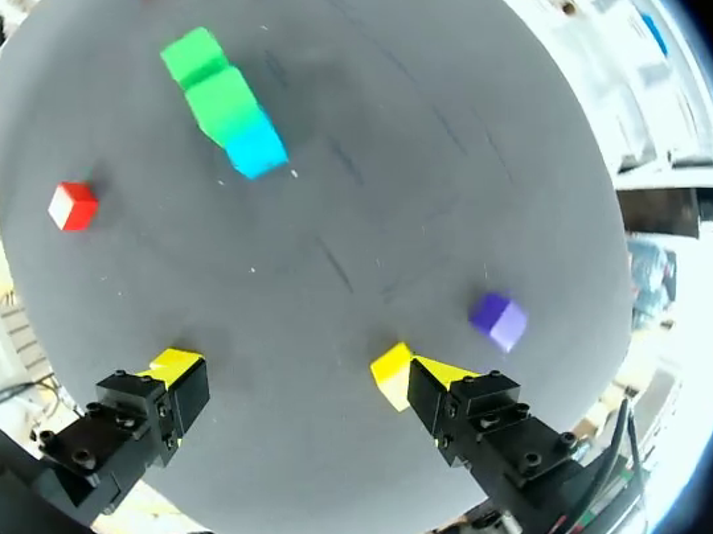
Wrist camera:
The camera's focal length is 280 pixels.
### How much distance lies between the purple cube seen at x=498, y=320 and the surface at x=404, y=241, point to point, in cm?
8.8 cm

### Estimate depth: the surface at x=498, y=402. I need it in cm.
6.7 cm

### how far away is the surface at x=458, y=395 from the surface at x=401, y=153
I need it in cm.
15.8 cm

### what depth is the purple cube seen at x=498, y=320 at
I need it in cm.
17.7 cm

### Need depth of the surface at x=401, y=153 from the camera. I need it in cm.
18.1 cm

